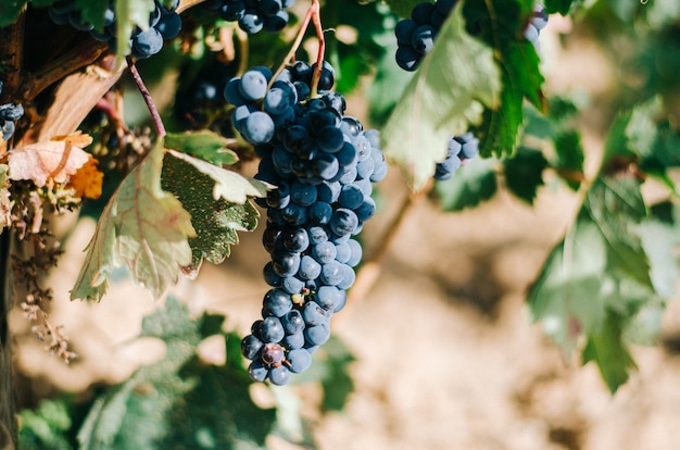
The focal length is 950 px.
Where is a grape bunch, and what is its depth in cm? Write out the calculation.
Pixel: (303, 210)
Edge pixels: (299, 371), (307, 64)
Size in pixels = √((307 − 299)² + (371 − 64)²) = 307 px
Physical size ≈ 16.9 cm
Distance = focal length × physical size / size in pixels = 950 × 16.9 / 307 = 52.3 cm
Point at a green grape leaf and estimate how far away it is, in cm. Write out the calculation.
Pixel: (440, 101)
Edge pixels: (403, 171), (473, 38)
Size in pixels = √((473 − 403)² + (171 − 38)²) = 150 px
Physical size ≈ 7.6 cm
Distance = focal length × physical size / size in pixels = 950 × 7.6 / 150 = 48.1 cm
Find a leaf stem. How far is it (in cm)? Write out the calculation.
Pixel: (147, 98)
Edge pixels: (127, 57), (164, 135)
Size in pixels = √((164 − 127)² + (135 − 57)²) = 86 px
Physical size ≈ 4.7 cm
Distance = focal length × physical size / size in pixels = 950 × 4.7 / 86 = 51.9 cm
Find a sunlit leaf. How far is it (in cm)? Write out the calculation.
Pixel: (138, 235)
Edge pixels: (100, 299), (161, 142)
Size in pixels = √((161 − 100)² + (299 − 142)²) = 168 px
Physical size ≈ 8.7 cm
Distance = focal length × physical size / size in pixels = 950 × 8.7 / 168 = 49.2 cm
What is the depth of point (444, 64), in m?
0.480
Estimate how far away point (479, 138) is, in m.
0.568
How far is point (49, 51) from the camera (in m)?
0.548
